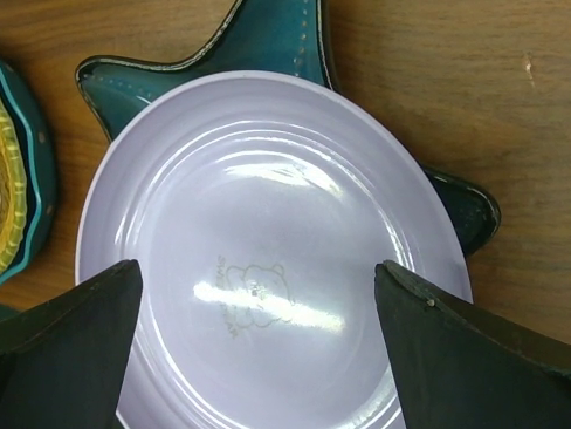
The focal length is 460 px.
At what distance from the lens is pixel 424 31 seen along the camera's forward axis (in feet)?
0.68

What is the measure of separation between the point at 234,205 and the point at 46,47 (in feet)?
0.63

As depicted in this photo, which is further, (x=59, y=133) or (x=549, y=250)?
(x=59, y=133)

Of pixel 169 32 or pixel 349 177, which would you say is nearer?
pixel 349 177

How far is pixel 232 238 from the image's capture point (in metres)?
0.23

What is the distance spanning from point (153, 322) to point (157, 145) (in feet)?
0.31

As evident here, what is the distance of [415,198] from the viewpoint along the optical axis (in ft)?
0.55

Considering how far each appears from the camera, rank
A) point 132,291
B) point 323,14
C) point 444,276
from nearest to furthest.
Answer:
point 132,291, point 444,276, point 323,14

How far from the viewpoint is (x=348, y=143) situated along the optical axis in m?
0.18

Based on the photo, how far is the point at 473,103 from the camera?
205 mm

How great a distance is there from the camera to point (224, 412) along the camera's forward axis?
0.767 feet

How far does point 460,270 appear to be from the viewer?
15.8 centimetres

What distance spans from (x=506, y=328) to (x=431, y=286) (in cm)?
2.7

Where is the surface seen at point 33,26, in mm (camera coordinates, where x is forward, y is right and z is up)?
(301, -172, 128)

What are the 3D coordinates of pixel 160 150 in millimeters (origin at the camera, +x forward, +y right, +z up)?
(230, -63, 32)

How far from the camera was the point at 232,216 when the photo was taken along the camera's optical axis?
22.3cm

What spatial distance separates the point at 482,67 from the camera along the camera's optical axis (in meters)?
0.20

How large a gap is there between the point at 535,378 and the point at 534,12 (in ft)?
0.57

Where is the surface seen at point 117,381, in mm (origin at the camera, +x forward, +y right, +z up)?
(121, -45, -45)

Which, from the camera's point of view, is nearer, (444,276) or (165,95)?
(444,276)

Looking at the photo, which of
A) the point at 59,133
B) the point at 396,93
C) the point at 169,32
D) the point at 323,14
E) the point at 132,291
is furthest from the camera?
the point at 59,133

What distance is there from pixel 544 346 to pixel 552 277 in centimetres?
14.5
